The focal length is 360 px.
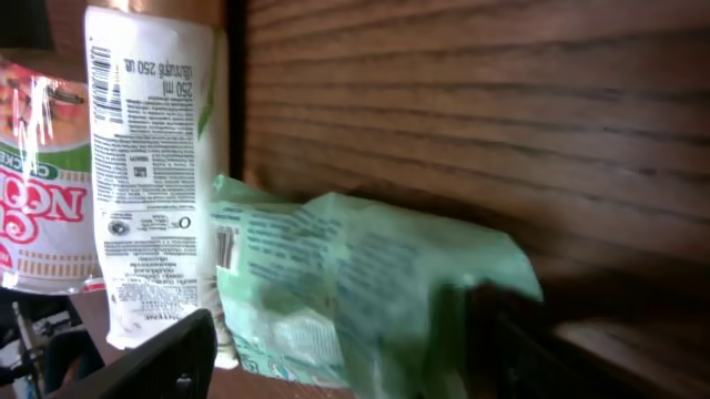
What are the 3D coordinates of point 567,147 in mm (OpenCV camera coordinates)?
(48, -11, 80)

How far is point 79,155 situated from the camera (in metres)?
0.166

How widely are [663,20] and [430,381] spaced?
0.292ft

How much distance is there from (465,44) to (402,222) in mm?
48

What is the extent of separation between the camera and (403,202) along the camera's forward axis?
112mm

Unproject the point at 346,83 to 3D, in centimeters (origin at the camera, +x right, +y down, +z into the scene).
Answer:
(-0.2, -3.7, 11.7)

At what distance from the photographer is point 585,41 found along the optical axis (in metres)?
0.074

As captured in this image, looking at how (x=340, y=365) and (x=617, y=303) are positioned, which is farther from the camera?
(x=340, y=365)

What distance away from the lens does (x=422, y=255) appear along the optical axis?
86mm

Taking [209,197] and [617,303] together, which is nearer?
[617,303]

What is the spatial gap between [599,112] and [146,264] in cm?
17.9

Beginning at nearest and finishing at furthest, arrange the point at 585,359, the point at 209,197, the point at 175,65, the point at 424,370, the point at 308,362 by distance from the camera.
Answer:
the point at 585,359
the point at 424,370
the point at 308,362
the point at 175,65
the point at 209,197

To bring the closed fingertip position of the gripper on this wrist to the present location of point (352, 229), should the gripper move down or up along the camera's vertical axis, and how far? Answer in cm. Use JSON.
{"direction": "up", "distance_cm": 2.6}

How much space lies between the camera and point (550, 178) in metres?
0.083

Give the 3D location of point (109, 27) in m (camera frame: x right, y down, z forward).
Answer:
(-0.083, -0.058, 0.121)

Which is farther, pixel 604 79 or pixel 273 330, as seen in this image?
pixel 273 330

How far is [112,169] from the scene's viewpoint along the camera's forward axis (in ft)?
0.465

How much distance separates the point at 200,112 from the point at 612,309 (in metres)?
0.147

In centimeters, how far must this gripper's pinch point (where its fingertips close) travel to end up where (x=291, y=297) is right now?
2.2

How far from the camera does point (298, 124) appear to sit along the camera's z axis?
0.447 ft

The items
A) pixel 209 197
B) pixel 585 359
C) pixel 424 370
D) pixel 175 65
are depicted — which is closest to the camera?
pixel 585 359

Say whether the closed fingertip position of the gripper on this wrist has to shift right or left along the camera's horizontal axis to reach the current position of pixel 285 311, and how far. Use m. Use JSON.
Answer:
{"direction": "left", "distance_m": 0.020}

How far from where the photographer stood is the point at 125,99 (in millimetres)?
131

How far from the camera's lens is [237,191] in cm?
13.1

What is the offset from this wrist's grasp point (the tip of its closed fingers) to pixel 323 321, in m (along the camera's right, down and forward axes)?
(-0.008, 0.000, 0.006)

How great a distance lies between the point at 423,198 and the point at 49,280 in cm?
19.3

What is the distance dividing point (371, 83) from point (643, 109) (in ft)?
0.224
